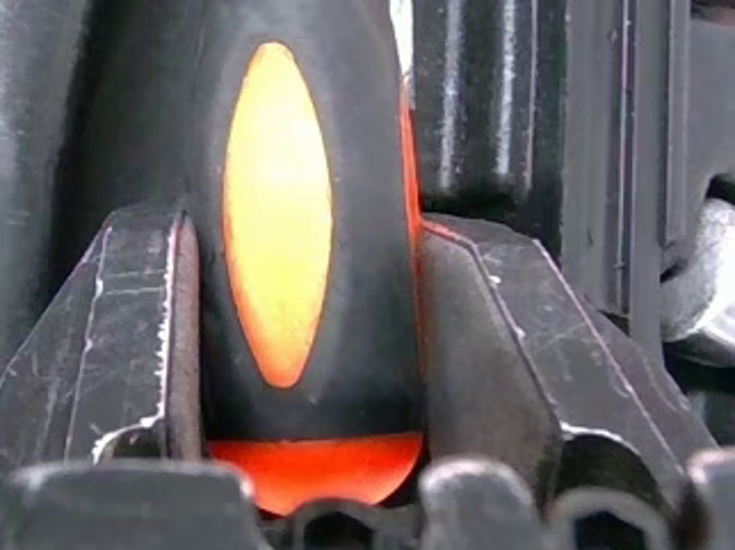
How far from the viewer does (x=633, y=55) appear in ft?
0.43

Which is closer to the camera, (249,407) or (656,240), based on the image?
(249,407)

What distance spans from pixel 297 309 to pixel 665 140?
74 mm

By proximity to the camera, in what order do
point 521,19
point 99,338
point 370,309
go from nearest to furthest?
point 99,338, point 370,309, point 521,19

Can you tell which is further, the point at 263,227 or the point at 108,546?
the point at 263,227

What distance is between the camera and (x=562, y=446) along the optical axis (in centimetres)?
6.4

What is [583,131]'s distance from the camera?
124 mm

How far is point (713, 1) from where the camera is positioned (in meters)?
0.15

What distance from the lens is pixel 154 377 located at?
0.06 meters

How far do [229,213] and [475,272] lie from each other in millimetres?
24

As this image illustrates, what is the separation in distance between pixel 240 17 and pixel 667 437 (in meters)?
0.05

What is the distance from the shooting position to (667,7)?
0.14 metres

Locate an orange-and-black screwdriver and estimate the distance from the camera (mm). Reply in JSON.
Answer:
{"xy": [291, 197], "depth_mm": 85}

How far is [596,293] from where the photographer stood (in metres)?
0.12

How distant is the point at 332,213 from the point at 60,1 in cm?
4.1

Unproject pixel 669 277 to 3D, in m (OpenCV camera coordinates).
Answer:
(0.043, 0.000, 0.136)

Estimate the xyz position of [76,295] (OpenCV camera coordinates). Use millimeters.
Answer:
(-24, 2, 71)

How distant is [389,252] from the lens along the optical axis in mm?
87
